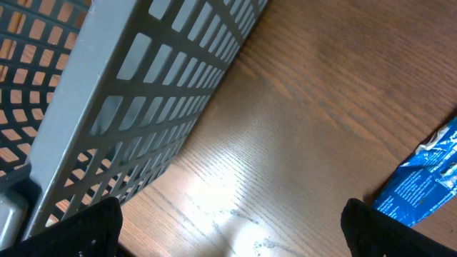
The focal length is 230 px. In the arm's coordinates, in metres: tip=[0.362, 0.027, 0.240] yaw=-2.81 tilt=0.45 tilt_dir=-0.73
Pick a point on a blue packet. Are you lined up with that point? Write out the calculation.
Blue packet: pixel (421, 188)
Spot straight below the gripper: (269, 140)
Error right in the image ≈ 0.183 m
Error up in the image ≈ -0.048 m
Image right, in the arm's axes = (cos(yaw), sin(yaw)) = (cos(-2.81), sin(-2.81)) = (-0.946, -0.326)
Image up, in the arm's axes = (-sin(yaw), cos(yaw)) = (0.326, -0.946)
Move = error right × image right + error up × image up = 0.183 × (-0.946, -0.326) + (-0.048) × (0.326, -0.946) = (-0.189, -0.014) m
Target = tip + move = (0.362, 0.027) + (-0.189, -0.014) = (0.173, 0.013) m
Length of the move = √((-0.189)² + (-0.014)²) = 0.190 m
Lined up (within 0.02 m)? 0.190 ≥ 0.02, so no
